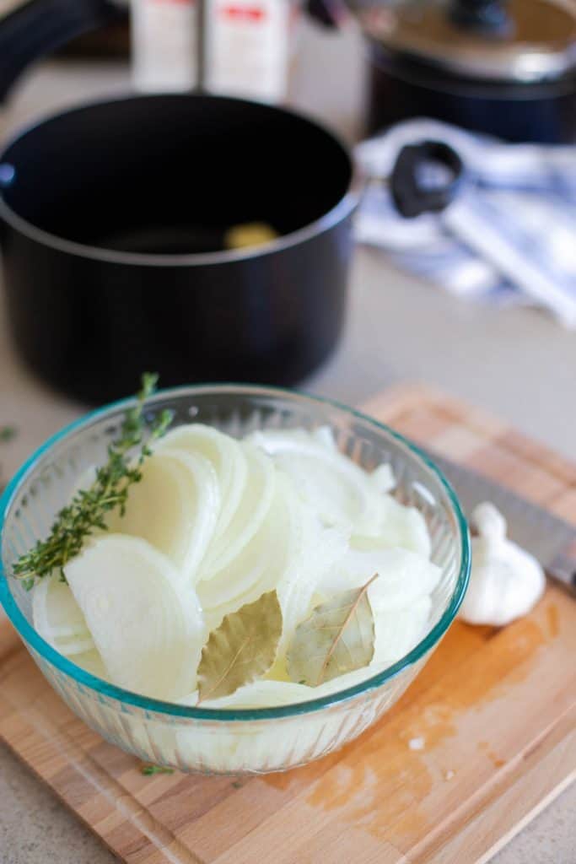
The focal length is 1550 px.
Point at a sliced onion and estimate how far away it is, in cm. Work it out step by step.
Location: (139, 615)
Opposite edges: (96, 539), (182, 694)
Size in pixels = √((182 − 96)² + (694 − 539)²) = 177 px
Actual size ≈ 7.8 cm
Depth = focal length × actual size ÷ size in pixels = 1550 × 7.8 ÷ 177 = 68.3 cm
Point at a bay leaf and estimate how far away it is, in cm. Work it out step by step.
Location: (333, 639)
Opposite edges: (296, 681), (377, 575)
Size in pixels = √((377 − 296)² + (681 − 575)²) = 133 px
Actual size ≈ 5.7 cm
Depth = focal length × actual size ÷ size in pixels = 1550 × 5.7 ÷ 133 = 66.4 cm
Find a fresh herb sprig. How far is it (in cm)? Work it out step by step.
Location: (97, 494)
Opposite edges: (28, 588), (157, 375)
Size in pixels = √((157 − 28)² + (588 − 375)²) = 249 px
Actual size ≈ 11.6 cm
Depth = focal length × actual size ÷ size in pixels = 1550 × 11.6 ÷ 249 = 72.2 cm
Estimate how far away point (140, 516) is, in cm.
71.9
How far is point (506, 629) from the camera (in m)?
0.793
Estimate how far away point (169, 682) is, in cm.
66.6
